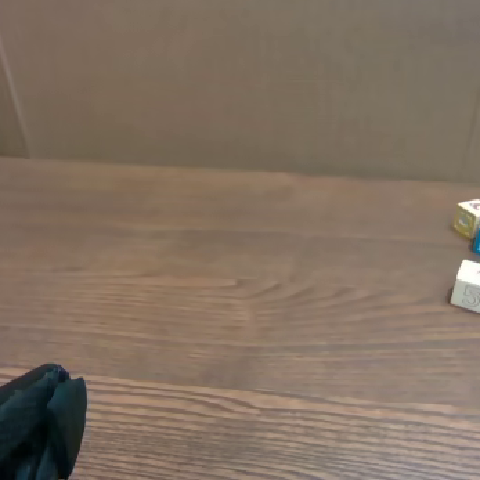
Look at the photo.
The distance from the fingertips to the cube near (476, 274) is 30cm.
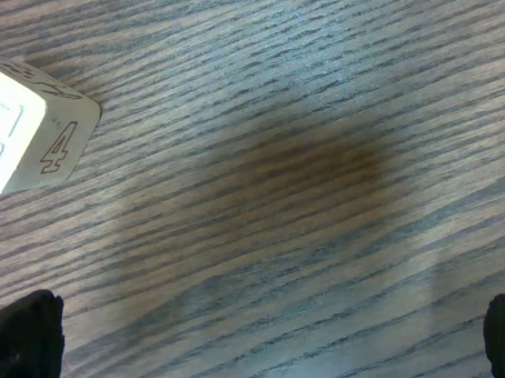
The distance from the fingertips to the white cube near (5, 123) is 9cm.
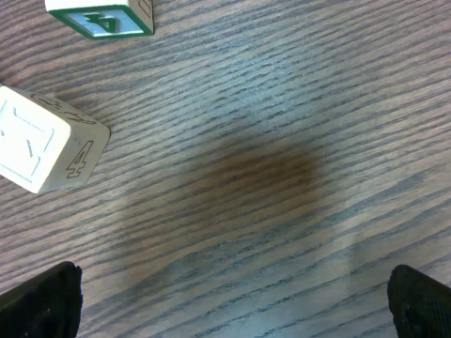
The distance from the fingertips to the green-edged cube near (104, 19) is 11cm.
